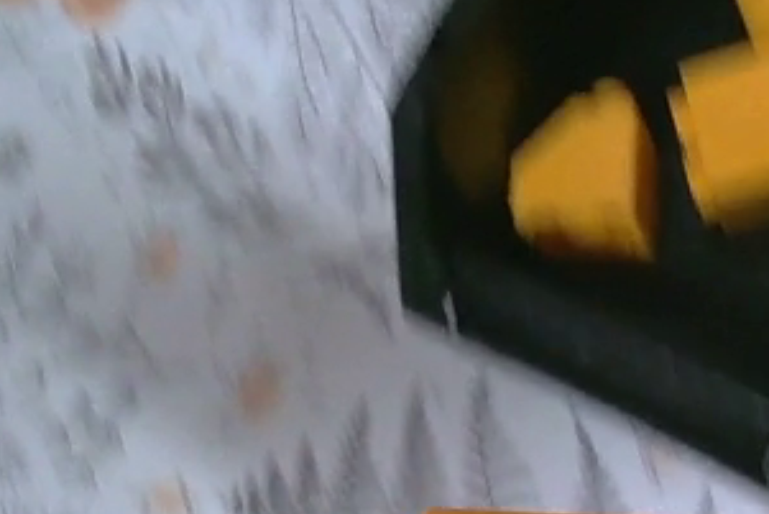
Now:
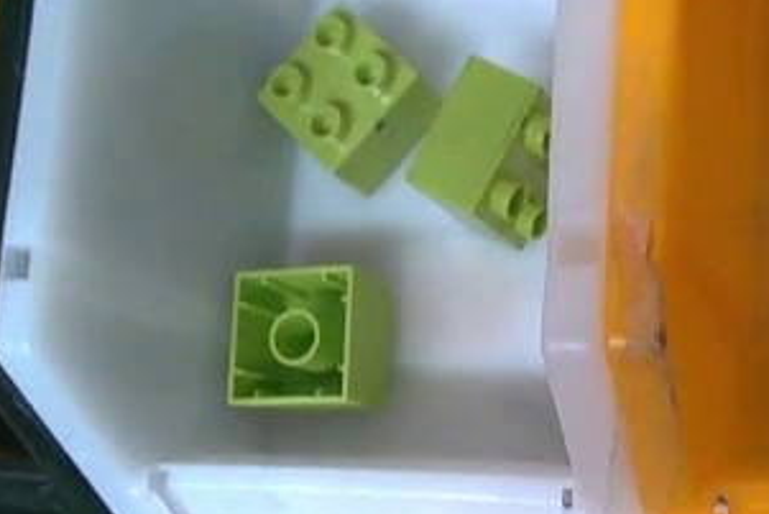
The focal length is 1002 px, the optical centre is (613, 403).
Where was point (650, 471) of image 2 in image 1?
out of view
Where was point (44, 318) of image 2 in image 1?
out of view
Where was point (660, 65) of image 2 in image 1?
out of view
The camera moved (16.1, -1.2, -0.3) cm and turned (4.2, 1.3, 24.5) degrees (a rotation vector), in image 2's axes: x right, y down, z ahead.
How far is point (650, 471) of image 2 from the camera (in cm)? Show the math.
Match in image 1: out of view, so can't triangulate
Depth by eye ≈ 16.9 cm
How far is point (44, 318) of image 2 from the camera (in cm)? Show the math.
Match in image 1: out of view, so can't triangulate
Depth by eye ≈ 18.8 cm
